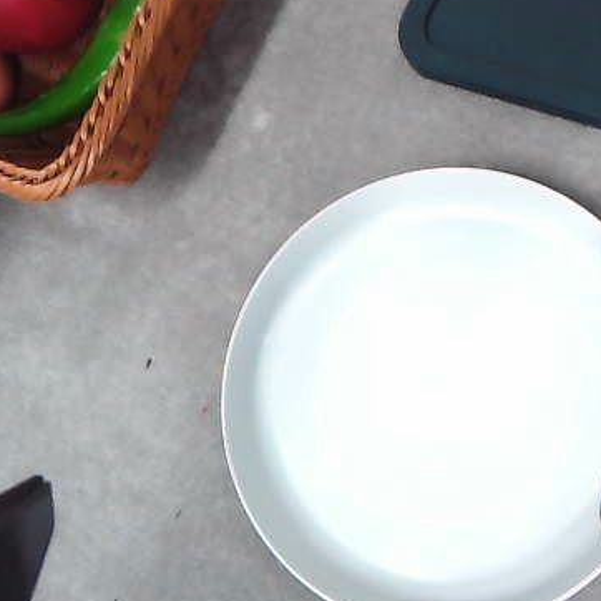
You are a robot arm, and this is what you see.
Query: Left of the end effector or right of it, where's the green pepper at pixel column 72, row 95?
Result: left
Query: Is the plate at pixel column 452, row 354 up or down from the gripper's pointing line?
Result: down
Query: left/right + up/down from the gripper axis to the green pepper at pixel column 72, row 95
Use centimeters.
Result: left 13.2 and up 3.9
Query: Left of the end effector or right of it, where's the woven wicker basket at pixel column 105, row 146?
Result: left
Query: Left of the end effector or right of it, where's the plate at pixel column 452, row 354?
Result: right
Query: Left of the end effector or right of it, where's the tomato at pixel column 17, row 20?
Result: left
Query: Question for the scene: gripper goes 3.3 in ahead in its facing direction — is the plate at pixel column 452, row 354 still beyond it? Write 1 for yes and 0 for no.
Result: 1
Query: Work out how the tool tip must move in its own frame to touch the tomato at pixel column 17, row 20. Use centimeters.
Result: left 16.1, up 7.5 and forward 31.7
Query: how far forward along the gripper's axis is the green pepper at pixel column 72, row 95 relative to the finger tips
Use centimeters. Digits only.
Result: 29.9
